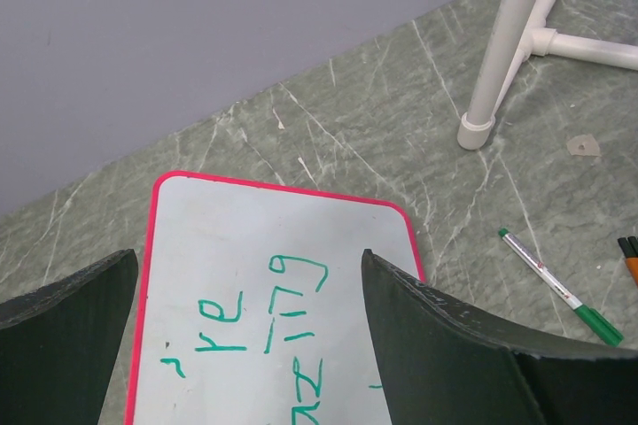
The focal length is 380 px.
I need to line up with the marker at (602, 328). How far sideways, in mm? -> Right: 323 mm
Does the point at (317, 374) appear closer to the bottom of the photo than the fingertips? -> Yes
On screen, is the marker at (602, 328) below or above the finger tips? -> Below
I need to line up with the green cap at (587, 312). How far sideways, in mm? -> Right: 316 mm
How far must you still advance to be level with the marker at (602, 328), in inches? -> About 2.5 in
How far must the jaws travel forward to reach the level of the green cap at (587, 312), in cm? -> About 7.9 cm
